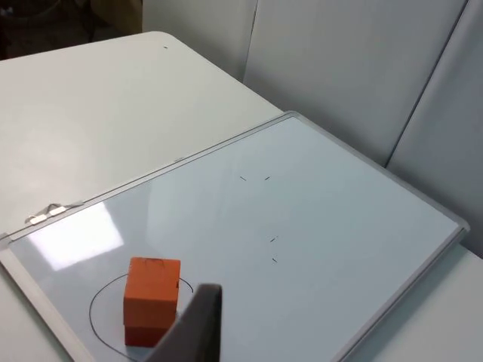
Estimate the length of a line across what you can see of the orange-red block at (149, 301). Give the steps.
Physical size ≈ 5.0 cm
Opposite edges: (123, 300), (177, 304)
Size in pixels = sqrt((177 - 123)^2 + (304 - 300)^2) = 54 px
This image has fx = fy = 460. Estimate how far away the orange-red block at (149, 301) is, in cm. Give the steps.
Depth = focal length * physical size / size in pixels = 460 * 5.0 / 54 = 42.6 cm
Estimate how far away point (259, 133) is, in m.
0.846
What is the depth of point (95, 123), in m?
0.794
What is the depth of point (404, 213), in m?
0.745
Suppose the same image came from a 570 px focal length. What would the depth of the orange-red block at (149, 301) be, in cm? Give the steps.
Depth = focal length * physical size / size in pixels = 570 * 5.0 / 54 = 52.8 cm
